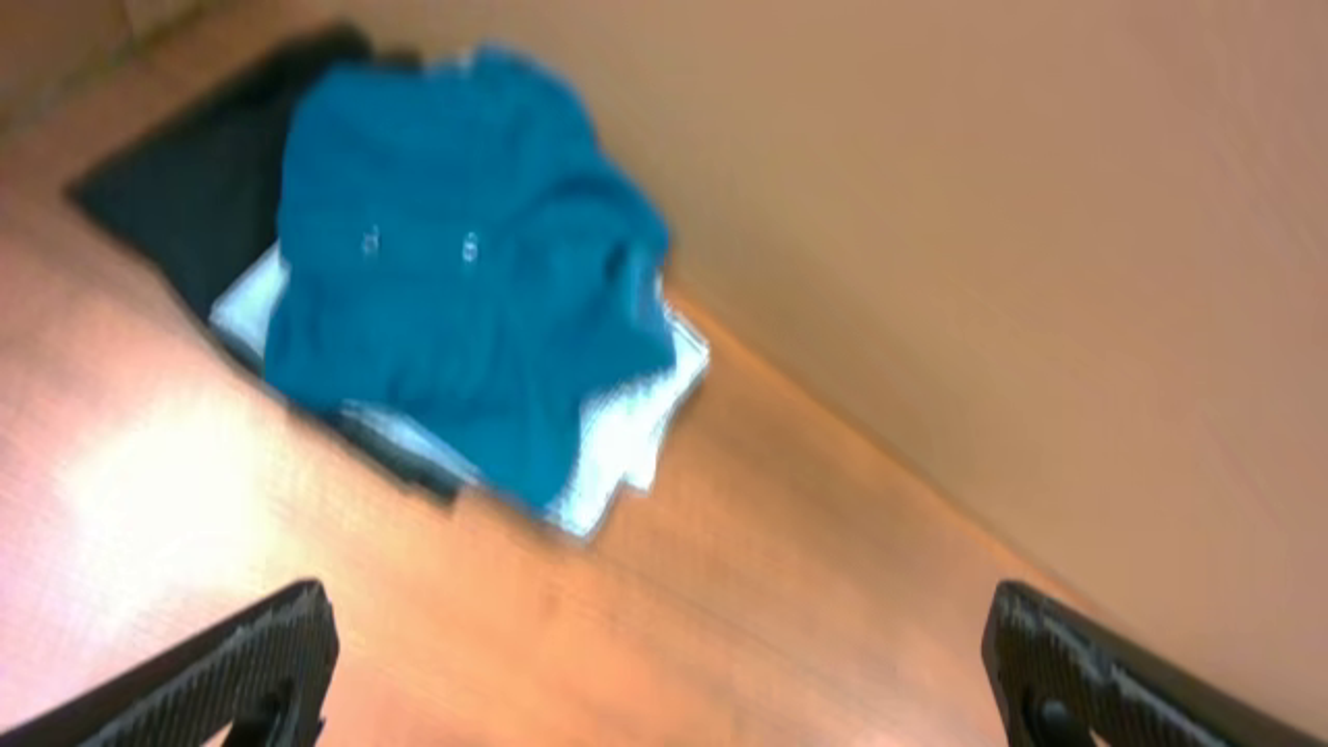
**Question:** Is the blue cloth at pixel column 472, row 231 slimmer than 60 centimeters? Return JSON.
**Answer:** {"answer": true}

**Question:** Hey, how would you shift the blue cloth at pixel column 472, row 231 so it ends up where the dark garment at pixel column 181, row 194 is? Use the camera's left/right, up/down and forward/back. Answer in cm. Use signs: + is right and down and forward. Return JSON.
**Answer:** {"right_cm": -17.8, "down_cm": -2.0, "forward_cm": -2.4}

